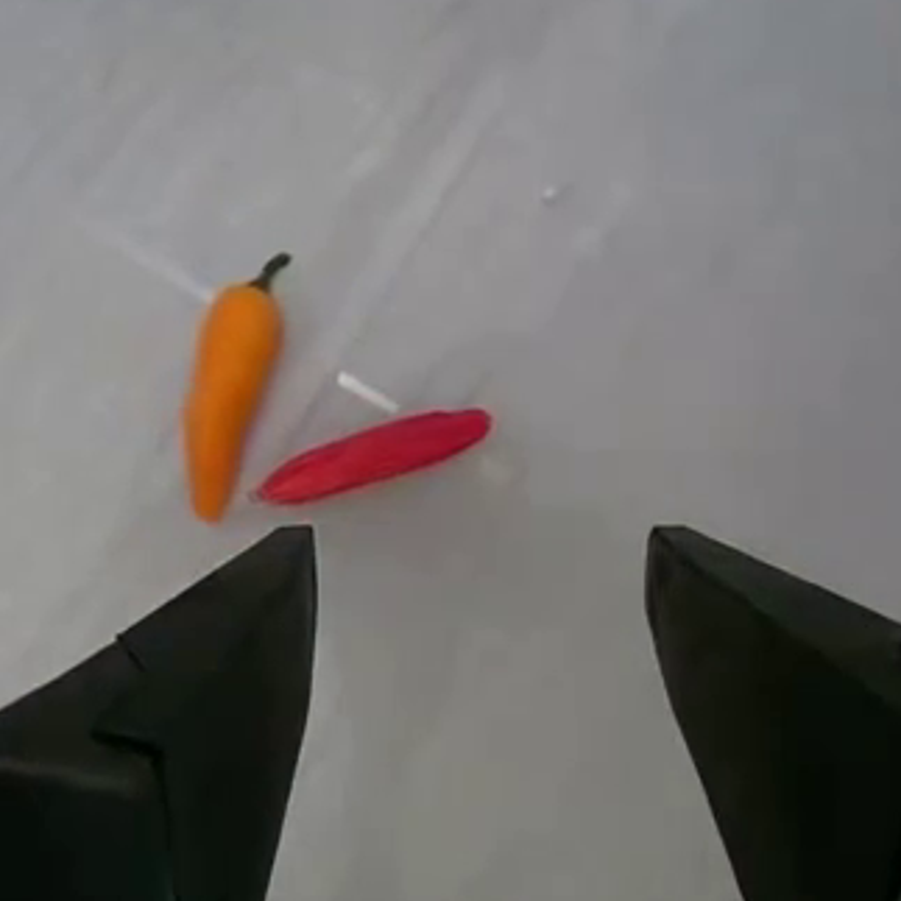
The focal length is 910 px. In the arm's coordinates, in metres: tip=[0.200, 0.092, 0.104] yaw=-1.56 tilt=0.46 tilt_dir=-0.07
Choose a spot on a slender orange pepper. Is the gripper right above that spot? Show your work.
Slender orange pepper: pixel (244, 322)
Spot straight below the gripper: (431, 553)
Offset right in the picture ≈ -0.043 m
Offset up in the picture ≈ 0.053 m
Picture right, in the arm's axes = (cos(yaw), sin(yaw)) = (cos(-1.56), sin(-1.56)) = (0.011, -1.000)
Picture up, in the arm's axes = (-sin(yaw), cos(yaw)) = (1.000, 0.011)
Move = offset right × picture right + offset up × picture up = -0.043 × (0.011, -1.000) + 0.053 × (1.000, 0.011) = (0.053, 0.044) m
Target = tip + move = (0.200, 0.092) + (0.053, 0.044) = (0.253, 0.136) m
Length of the move = √(0.053² + 0.044²) = 0.069 m
Lined up (within 0.02 m)? 0.069 ≥ 0.02, so no
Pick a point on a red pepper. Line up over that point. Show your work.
Red pepper: pixel (411, 442)
Spot straight below the gripper: (431, 553)
Offset right in the picture ≈ -0.005 m
Offset up in the picture ≈ 0.026 m
Picture right, in the arm's axes = (cos(yaw), sin(yaw)) = (cos(-1.56), sin(-1.56)) = (0.011, -1.000)
Picture up, in the arm's axes = (-sin(yaw), cos(yaw)) = (1.000, 0.011)
Move = offset right × picture right + offset up × picture up = -0.005 × (0.011, -1.000) + 0.026 × (1.000, 0.011) = (0.026, 0.005) m
Target = tip + move = (0.200, 0.092) + (0.026, 0.005) = (0.226, 0.097) m
Length of the move = √(0.026² + 0.005²) = 0.026 m
Lined up already (within 0.02 m)? 0.026 ≥ 0.02, so no
